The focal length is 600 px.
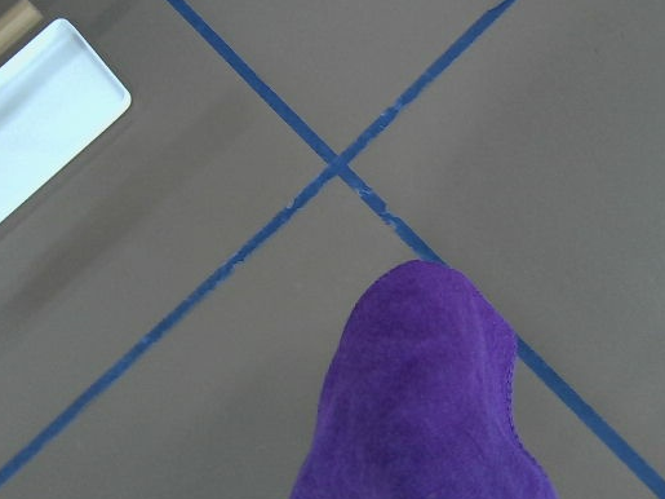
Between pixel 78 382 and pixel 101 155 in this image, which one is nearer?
pixel 78 382

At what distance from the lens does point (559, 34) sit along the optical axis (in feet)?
1.37

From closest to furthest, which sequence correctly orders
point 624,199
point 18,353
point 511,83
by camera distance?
point 624,199, point 511,83, point 18,353

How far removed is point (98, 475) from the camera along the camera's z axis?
42.4 centimetres

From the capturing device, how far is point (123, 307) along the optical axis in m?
0.45

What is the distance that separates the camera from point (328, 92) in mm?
446

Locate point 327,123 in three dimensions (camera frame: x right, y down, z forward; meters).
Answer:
(-0.004, -0.094, 0.441)

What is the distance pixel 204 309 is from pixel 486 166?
22.3 cm

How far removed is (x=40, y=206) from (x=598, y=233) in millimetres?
415

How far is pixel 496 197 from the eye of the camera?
1.325ft

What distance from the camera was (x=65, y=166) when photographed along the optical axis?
1.579 feet

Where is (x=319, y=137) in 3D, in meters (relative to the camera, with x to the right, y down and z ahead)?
(-0.010, -0.083, 0.440)

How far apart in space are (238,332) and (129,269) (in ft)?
0.32

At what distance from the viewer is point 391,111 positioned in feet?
1.42

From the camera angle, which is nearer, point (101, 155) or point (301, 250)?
point (301, 250)

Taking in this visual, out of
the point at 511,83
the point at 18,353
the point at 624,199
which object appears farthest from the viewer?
the point at 18,353

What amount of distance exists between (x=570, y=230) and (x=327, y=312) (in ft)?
0.56

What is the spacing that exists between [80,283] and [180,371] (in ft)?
0.35

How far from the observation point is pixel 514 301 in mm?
388

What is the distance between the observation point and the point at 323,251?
422mm

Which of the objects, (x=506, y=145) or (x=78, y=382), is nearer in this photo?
(x=506, y=145)

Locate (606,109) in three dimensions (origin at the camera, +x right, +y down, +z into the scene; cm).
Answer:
(18.9, -9.6, 40.0)

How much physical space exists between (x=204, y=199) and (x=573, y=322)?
27.3 cm
